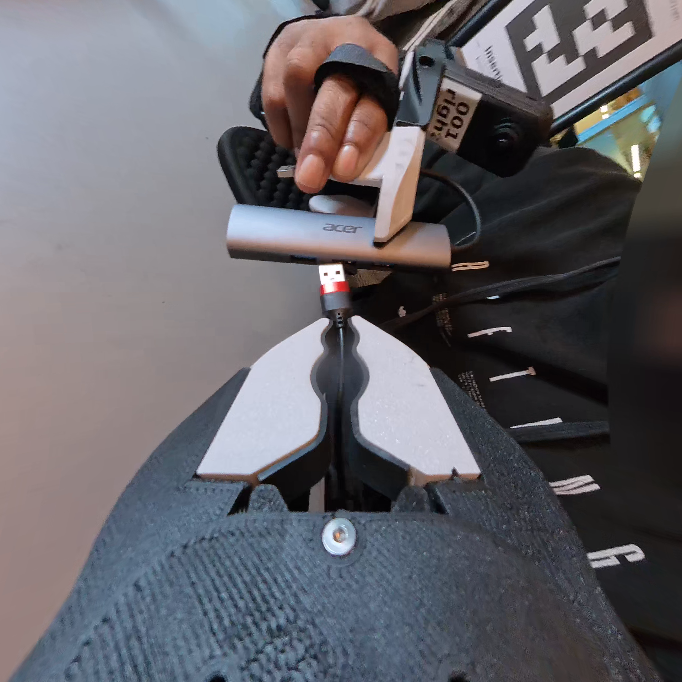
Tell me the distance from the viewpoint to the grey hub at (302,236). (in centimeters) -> 14 centimeters or so.
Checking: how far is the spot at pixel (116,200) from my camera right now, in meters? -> Its depth is about 0.21 meters.
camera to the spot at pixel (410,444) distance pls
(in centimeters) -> 7 centimeters from the camera.
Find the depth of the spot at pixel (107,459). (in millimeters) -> Roughly 169 millimeters.
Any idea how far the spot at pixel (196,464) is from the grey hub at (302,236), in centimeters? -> ~11 centimeters
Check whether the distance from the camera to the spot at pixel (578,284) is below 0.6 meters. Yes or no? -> Yes
